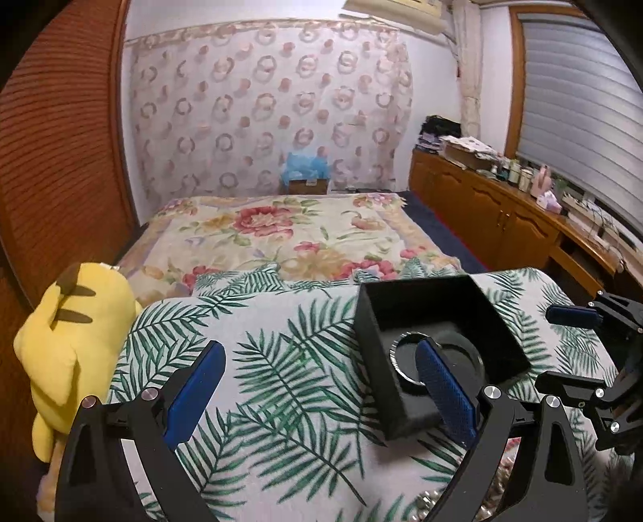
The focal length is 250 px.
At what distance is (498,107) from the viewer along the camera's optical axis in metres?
1.250

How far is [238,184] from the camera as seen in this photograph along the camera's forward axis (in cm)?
183.1

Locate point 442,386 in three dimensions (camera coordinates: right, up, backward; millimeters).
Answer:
(47, -44, -81)

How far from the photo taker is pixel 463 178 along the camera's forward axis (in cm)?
144.5

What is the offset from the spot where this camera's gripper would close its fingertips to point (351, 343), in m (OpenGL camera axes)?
(0.029, -0.033, -0.101)

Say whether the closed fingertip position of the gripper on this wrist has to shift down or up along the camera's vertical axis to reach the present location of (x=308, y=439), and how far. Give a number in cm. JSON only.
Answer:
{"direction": "down", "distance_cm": 9.1}

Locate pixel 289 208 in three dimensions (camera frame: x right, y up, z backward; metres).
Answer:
(-0.157, 0.316, -1.166)

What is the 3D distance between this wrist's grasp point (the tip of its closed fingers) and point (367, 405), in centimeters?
9.7

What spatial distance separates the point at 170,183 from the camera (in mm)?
1660

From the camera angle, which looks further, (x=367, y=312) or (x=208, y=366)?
(x=367, y=312)

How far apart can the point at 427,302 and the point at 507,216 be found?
138.6 cm

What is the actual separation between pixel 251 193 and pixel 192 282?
1409mm

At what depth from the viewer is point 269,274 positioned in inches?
25.13

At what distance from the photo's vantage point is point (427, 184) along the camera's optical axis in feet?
6.114

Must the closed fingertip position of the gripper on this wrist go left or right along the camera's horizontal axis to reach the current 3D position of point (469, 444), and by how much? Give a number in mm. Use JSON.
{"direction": "right", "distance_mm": 47}

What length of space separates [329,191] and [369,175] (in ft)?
1.216

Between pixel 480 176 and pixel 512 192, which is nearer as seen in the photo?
pixel 512 192

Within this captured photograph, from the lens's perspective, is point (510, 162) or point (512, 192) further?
point (510, 162)

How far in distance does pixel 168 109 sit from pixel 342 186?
1.597m

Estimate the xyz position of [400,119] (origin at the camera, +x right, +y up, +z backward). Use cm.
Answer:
(66.8, 131.4, -173.5)

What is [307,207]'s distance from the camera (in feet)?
3.905

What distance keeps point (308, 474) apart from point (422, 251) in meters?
0.906

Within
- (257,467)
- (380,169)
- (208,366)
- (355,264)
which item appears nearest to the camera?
(208,366)

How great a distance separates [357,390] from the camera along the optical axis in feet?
0.629

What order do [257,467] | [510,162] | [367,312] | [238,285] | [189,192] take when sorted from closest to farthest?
1. [257,467]
2. [367,312]
3. [238,285]
4. [510,162]
5. [189,192]

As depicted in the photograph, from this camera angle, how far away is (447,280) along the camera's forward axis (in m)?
0.226

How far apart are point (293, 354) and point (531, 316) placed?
0.329 meters
